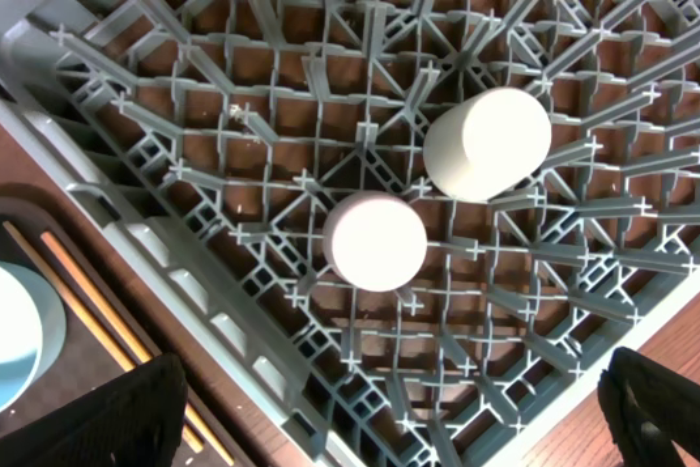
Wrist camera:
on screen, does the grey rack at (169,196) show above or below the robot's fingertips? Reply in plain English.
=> In the picture, the grey rack at (169,196) is above the robot's fingertips.
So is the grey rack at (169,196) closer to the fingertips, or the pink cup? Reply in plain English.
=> The pink cup is nearest.
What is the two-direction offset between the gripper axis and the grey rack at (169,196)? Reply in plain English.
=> It's 17.6 cm to the left and 4.2 cm down in the gripper's frame.
